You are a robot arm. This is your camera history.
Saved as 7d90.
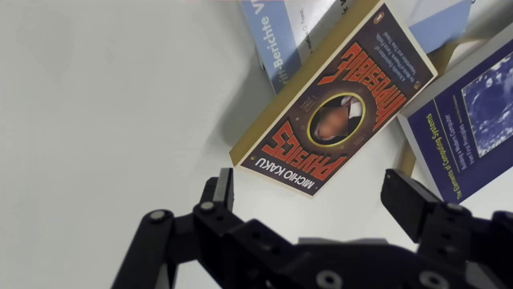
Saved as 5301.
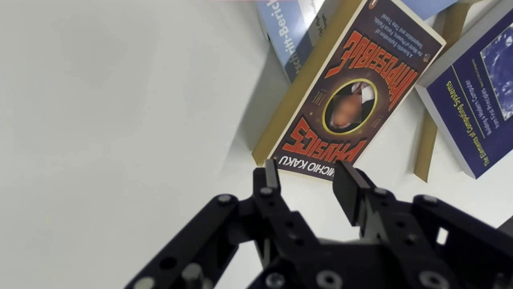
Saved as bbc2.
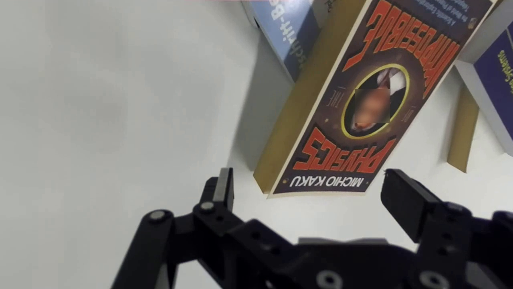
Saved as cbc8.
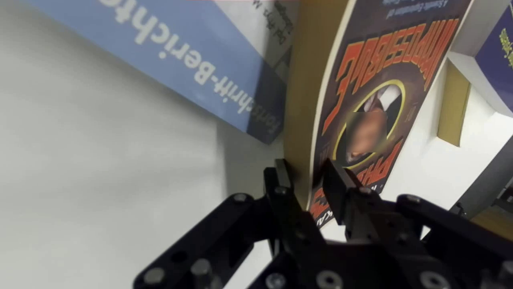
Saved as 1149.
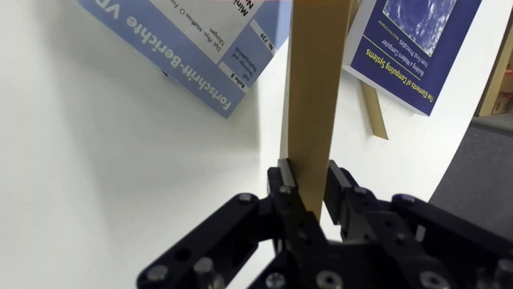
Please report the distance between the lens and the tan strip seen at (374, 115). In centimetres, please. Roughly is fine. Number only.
38
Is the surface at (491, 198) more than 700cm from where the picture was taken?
nope
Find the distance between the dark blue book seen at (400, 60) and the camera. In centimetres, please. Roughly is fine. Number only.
32
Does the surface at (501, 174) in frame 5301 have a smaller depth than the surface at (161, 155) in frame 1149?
nope
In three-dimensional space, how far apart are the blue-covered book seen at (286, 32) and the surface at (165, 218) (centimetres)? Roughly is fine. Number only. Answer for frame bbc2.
14
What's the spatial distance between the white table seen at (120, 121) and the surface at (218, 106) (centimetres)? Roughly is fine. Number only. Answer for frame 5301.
10
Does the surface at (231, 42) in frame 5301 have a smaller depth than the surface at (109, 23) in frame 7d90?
nope
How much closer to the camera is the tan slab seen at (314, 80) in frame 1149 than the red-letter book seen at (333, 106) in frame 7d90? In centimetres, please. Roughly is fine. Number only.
14
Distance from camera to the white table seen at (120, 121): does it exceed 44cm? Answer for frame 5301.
nope
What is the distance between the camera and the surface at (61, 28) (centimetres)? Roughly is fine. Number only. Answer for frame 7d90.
22
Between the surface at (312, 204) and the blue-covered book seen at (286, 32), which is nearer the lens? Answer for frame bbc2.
blue-covered book seen at (286, 32)
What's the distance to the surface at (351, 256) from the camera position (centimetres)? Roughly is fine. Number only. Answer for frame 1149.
8
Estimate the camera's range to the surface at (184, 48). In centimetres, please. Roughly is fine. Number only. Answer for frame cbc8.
9
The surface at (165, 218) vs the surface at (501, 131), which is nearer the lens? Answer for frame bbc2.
surface at (165, 218)
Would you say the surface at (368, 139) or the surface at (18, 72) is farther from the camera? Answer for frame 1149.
surface at (368, 139)
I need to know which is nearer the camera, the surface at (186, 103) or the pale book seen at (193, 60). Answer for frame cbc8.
pale book seen at (193, 60)
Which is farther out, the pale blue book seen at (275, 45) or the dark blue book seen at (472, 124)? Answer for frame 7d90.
dark blue book
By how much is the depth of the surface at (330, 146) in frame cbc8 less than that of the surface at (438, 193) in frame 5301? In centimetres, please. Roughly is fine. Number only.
30
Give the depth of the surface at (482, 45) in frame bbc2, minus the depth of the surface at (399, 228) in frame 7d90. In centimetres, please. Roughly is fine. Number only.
-24
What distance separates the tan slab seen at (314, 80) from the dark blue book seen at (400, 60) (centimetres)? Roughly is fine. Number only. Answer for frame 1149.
25
